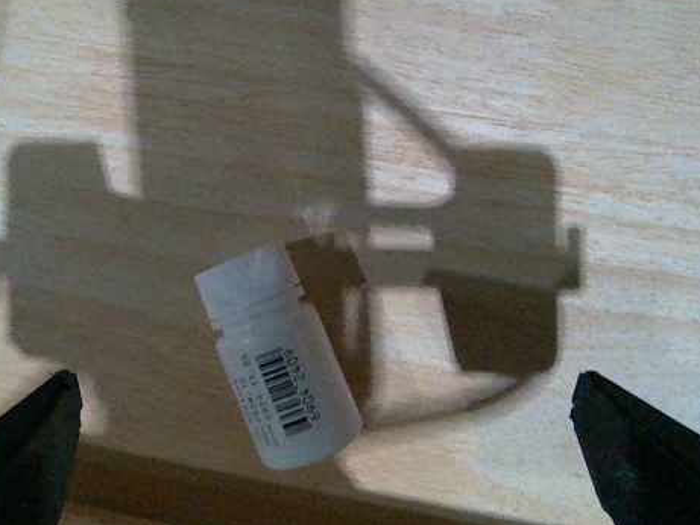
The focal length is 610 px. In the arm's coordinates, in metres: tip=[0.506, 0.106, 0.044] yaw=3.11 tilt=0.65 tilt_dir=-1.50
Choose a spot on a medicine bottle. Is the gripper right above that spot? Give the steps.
Medicine bottle: at (277, 360)
Spot straight below the gripper: (319, 376)
Error right in the picture: about -0.010 m
Error up in the picture: about 0.004 m
Picture right, in the arm's axes = (cos(yaw), sin(yaw)) = (cos(3.11), sin(3.11)) = (-1.000, 0.032)
Picture up, in the arm's axes = (-sin(yaw), cos(yaw)) = (-0.032, -1.000)
Move = error right * picture right + error up * picture up = -0.010 * (-1.000, 0.032) + 0.004 * (-0.032, -1.000) = (0.010, -0.004) m
New position = tip + move = (0.506, 0.106) + (0.010, -0.004) = (0.516, 0.102) m
Distance to move = sqrt(0.010^2 + (-0.004)^2) = 0.011 m
Lined up (within 0.02 m)? 0.011 < 0.02, so yes
